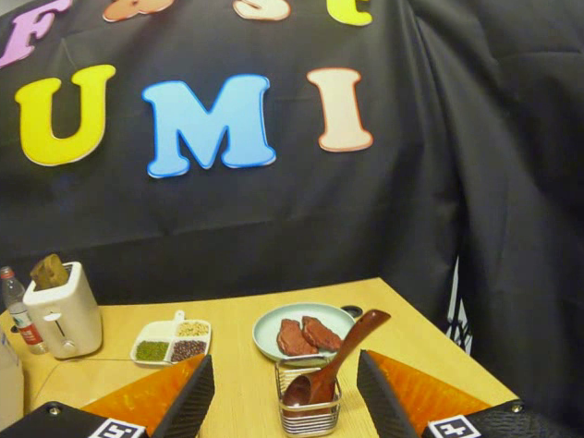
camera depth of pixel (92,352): 446 mm
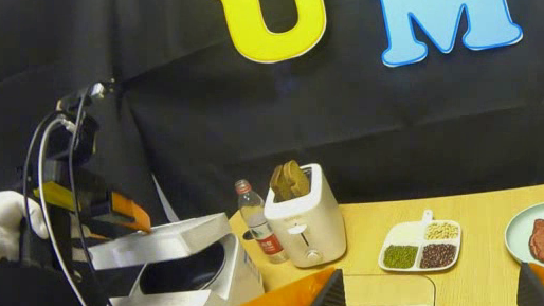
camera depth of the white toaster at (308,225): 624 mm
